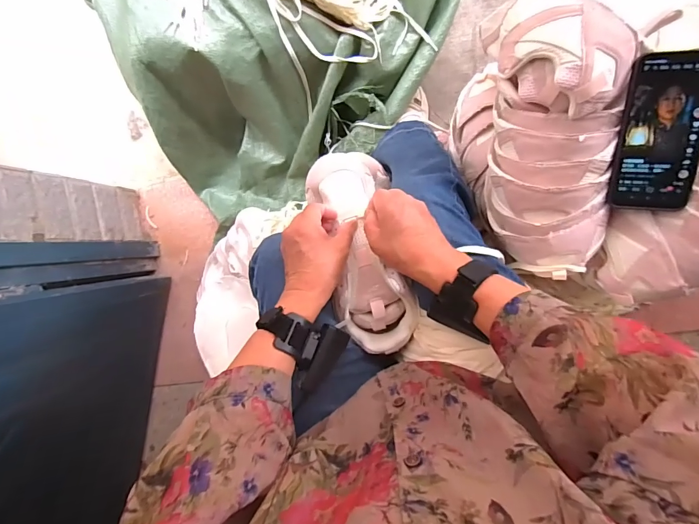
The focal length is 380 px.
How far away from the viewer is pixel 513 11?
0.433 meters

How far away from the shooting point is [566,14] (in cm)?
37.6

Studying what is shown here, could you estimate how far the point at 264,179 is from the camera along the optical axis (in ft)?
2.803

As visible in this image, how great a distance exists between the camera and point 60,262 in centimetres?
69.9

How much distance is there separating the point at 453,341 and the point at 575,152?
25.0 centimetres

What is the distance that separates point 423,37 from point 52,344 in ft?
2.696

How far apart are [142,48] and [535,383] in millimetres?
772

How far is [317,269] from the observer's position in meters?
0.382

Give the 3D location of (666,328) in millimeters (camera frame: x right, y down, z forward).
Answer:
(680, 141, 806)

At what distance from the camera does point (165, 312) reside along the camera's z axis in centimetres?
94.3

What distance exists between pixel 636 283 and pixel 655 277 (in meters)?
0.022

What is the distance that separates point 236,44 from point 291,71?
0.330 ft

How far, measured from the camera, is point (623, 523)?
20.0 centimetres

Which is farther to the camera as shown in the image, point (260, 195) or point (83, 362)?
point (260, 195)

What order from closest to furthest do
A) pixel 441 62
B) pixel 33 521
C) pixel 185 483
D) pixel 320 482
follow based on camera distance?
pixel 185 483 → pixel 320 482 → pixel 33 521 → pixel 441 62

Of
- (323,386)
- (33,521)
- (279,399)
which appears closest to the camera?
(279,399)

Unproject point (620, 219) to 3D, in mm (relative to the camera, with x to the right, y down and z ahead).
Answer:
(346, -54, 476)

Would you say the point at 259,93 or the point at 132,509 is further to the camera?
the point at 259,93

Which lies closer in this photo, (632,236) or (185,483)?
(185,483)

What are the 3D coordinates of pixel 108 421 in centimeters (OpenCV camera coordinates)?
(-46.6, 30.8, 76.7)

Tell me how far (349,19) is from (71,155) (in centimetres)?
105.0

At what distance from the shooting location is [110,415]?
77.4cm

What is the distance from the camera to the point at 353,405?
0.407 m
